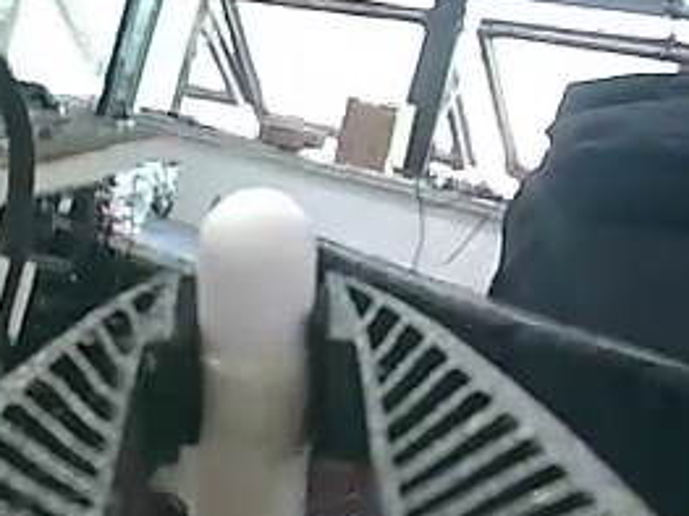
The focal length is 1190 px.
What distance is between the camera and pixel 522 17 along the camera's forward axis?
2413mm

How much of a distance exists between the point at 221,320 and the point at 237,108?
2.79 meters

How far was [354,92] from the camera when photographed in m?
2.68

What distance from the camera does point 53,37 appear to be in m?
2.98

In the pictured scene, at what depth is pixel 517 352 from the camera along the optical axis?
717 millimetres

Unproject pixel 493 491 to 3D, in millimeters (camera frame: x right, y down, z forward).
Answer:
(12, 18, 97)

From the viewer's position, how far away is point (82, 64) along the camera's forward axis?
304.8cm

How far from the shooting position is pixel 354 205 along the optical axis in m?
2.51

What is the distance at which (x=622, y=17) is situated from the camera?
2.28 m

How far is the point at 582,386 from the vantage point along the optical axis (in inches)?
27.72

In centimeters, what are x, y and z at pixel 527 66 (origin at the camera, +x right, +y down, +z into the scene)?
(37.7, -39.0, 240.1)

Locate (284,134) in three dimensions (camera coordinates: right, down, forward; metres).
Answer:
(-0.139, -0.282, 2.711)

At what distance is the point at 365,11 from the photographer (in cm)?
270.1

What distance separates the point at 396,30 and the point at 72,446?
8.505 ft
